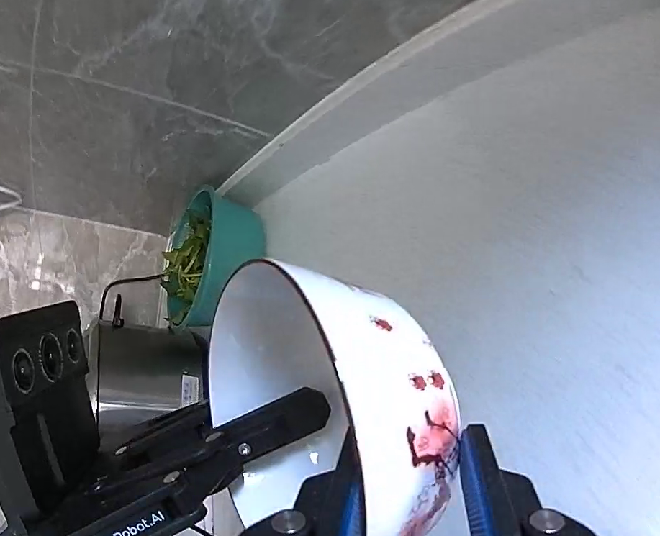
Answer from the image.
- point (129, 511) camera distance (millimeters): 131
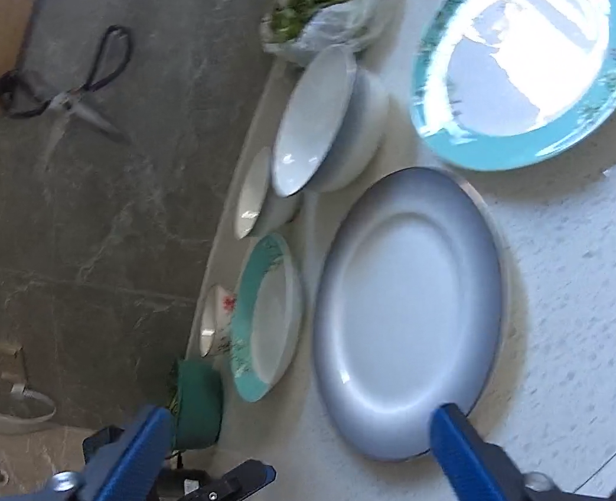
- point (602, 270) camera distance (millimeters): 122
